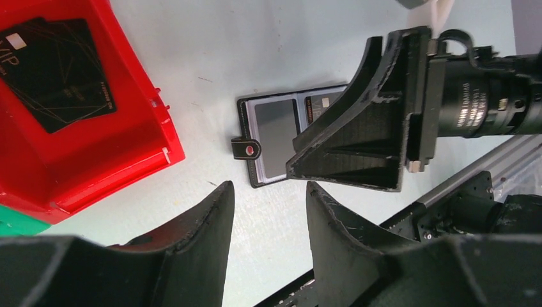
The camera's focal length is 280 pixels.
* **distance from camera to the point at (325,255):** 93 mm.
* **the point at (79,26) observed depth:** 240 mm.
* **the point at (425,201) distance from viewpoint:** 447 mm.
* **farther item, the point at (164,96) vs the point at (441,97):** The point at (164,96).
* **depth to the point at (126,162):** 238 mm.
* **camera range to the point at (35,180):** 214 mm.
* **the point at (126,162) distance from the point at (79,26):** 127 mm.
